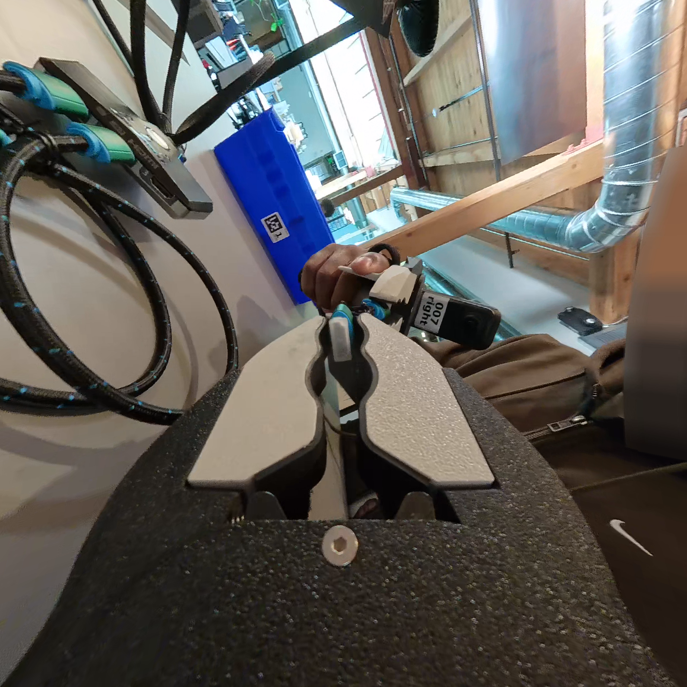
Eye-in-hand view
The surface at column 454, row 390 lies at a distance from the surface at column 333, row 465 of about 0.338 m.
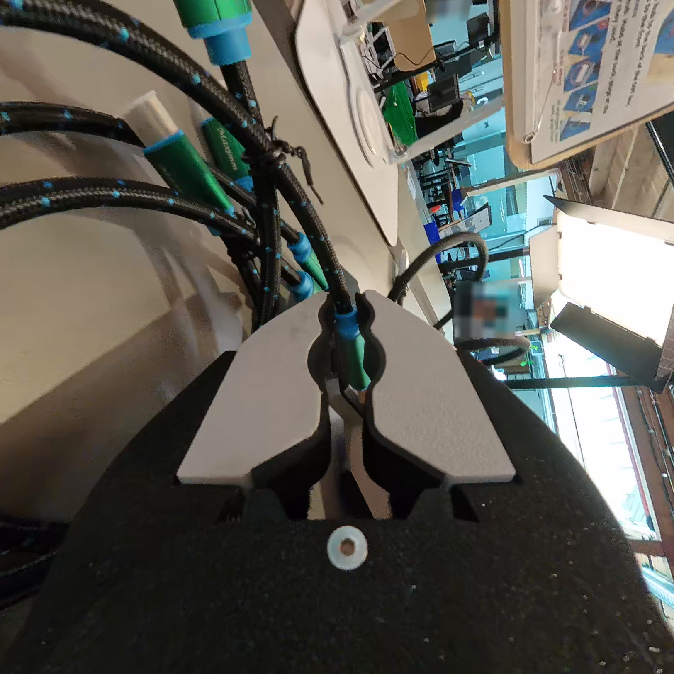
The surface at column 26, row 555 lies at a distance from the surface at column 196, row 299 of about 0.084 m.
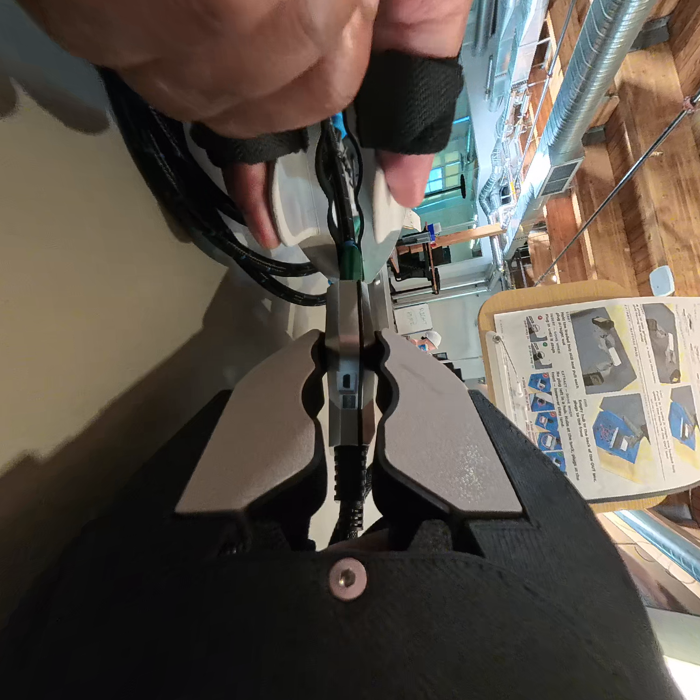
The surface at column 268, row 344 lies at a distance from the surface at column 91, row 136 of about 0.102 m.
